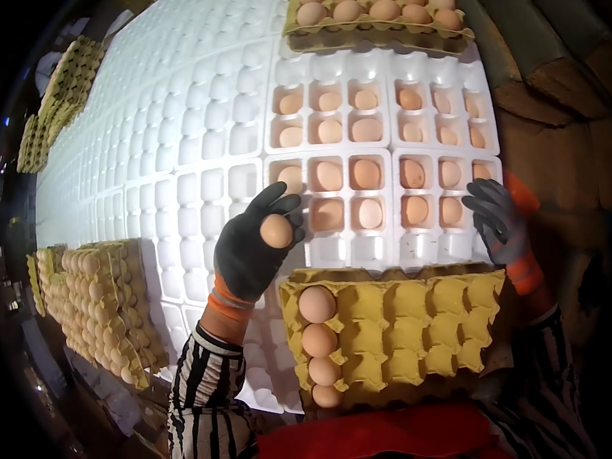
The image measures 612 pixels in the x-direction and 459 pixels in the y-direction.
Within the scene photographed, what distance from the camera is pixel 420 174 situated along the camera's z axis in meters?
0.32

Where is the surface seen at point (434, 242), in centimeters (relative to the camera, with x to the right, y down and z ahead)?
(18.2, 1.9, 30.0)

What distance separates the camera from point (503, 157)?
2.976 feet

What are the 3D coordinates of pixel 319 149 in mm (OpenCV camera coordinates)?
(16, -113, 321)

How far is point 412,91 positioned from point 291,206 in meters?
0.26

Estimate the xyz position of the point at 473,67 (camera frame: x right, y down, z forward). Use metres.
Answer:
(0.273, -0.292, 0.258)

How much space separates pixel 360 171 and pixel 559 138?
4.335 feet

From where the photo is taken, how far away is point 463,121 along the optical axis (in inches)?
10.80

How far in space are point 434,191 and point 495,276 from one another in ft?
0.48

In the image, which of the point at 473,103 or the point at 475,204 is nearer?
the point at 475,204

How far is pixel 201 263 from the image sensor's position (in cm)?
38.1

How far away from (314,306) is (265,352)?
0.20m

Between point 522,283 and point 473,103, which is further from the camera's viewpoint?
point 473,103

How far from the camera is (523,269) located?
21.5 cm

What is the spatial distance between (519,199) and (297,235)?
1.34 m

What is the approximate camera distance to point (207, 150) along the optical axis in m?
0.36

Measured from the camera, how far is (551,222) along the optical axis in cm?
75.2

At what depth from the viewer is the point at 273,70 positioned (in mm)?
330

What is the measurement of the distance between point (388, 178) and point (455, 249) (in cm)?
17.4

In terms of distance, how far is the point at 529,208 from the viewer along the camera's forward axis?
858mm
